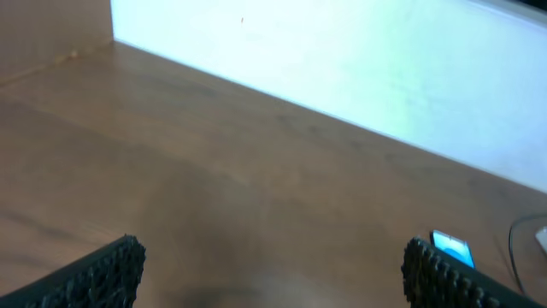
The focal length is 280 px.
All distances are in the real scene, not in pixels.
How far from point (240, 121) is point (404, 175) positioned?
412 mm

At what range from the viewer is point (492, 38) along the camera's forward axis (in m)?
0.602

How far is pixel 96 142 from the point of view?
0.485 metres

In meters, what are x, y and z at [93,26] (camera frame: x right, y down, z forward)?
(-0.454, -0.320, 0.685)

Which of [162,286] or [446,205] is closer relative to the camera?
[162,286]

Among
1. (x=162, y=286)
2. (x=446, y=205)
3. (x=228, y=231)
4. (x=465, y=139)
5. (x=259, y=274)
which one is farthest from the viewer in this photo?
(x=465, y=139)

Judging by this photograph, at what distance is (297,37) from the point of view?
2.220 feet

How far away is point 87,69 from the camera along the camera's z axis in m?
0.637

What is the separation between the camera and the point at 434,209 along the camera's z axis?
23.66 inches

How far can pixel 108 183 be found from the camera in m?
0.430

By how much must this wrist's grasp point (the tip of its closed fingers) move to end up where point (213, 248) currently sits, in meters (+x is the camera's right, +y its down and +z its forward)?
(-0.089, 0.101, 0.302)

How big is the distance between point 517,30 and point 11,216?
3.115ft

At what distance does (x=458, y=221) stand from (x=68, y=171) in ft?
2.440

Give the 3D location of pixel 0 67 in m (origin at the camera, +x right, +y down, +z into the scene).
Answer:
(-0.509, -0.161, 0.510)

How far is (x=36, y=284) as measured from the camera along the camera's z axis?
0.204ft

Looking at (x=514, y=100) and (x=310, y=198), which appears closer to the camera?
(x=310, y=198)

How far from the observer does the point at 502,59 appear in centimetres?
62.2

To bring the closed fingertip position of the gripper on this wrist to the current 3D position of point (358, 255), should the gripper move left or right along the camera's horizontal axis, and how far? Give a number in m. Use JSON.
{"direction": "right", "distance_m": 0.138}

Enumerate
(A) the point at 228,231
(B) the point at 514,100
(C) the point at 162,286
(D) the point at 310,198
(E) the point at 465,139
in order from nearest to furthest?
(C) the point at 162,286, (A) the point at 228,231, (D) the point at 310,198, (B) the point at 514,100, (E) the point at 465,139

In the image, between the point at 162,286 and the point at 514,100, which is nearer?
the point at 162,286

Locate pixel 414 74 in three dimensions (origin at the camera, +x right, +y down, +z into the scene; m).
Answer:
(0.340, -0.195, 0.678)

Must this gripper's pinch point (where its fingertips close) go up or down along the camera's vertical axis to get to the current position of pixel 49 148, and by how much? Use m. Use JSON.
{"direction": "up", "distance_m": 0.043}

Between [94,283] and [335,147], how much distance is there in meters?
0.630

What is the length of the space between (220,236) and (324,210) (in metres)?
0.199

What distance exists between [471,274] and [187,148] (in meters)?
0.518

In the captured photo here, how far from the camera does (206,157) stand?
0.530m

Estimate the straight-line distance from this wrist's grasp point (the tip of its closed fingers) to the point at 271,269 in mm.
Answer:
332
